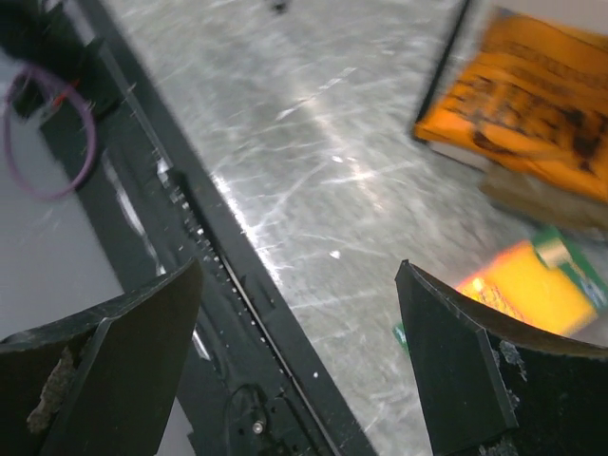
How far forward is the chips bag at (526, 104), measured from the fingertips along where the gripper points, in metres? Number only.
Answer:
0.204
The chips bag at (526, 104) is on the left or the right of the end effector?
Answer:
right
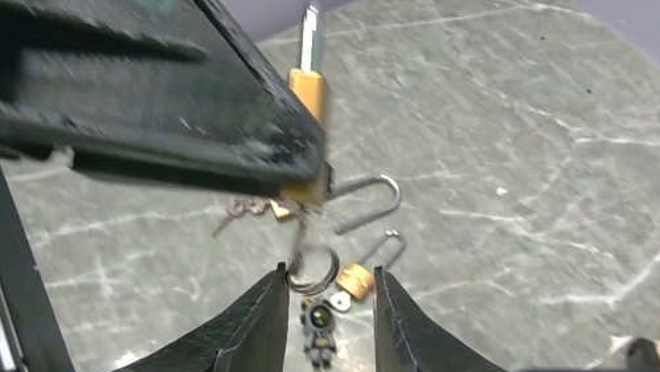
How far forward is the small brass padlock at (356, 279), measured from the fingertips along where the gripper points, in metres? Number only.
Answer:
0.180
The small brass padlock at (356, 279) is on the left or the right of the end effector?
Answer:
right
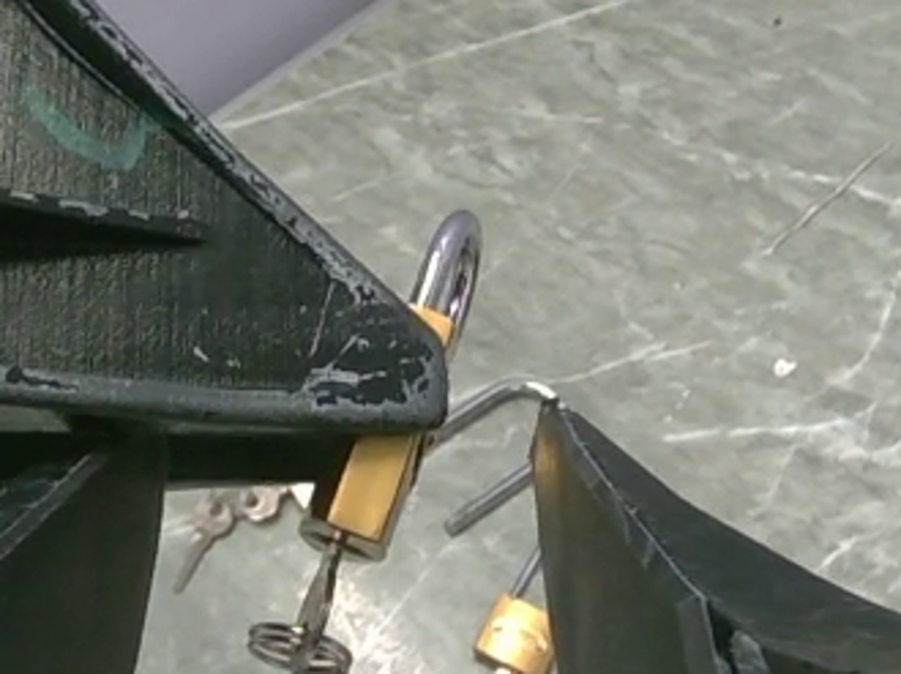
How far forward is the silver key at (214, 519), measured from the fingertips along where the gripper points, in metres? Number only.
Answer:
0.150
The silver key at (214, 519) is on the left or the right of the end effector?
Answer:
left
